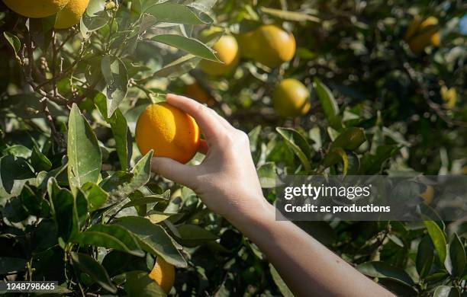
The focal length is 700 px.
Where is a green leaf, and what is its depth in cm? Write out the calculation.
Pixel: (82, 151)
Edge pixels: (75, 103), (85, 183)
Size in the image = sqrt((85 - 75)^2 + (183 - 103)^2) = 81 px
Real size ≈ 8.5 cm
Distance = focal length * real size / size in the image = 700 * 8.5 / 81 = 73.5 cm
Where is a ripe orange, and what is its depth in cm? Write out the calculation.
Pixel: (167, 132)
Edge pixels: (138, 118), (197, 147)
Size in the image = sqrt((197 - 138)^2 + (147 - 118)^2) = 66 px
Real size ≈ 7.6 cm
Distance = focal length * real size / size in the image = 700 * 7.6 / 66 = 80.6 cm
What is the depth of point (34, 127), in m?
0.942
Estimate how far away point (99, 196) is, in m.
0.696
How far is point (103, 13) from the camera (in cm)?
77.9
